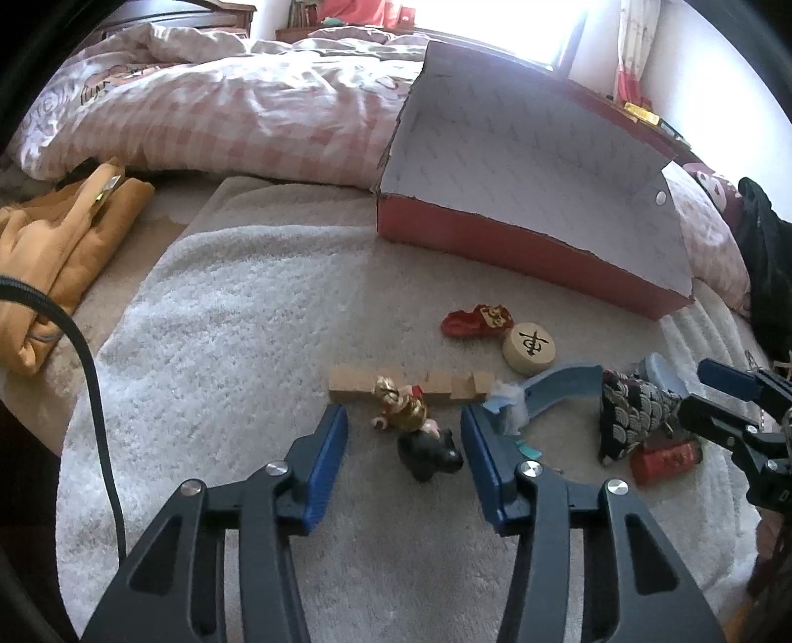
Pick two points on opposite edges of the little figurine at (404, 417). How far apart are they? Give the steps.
Real size ≈ 4.0 cm
Edge pixels: (377, 378), (442, 471)
Apparent size = √((442 - 377)² + (471 - 378)²) = 113 px
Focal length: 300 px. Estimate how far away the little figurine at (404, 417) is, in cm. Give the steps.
Depth = focal length × real size / apparent size = 300 × 4.0 / 113 = 10.6 cm
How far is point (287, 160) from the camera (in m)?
0.23
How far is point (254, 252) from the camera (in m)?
0.18
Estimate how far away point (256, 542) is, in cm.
4.8
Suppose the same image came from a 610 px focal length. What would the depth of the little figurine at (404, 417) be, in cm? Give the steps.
Depth = focal length × real size / apparent size = 610 × 4.0 / 113 = 21.6 cm
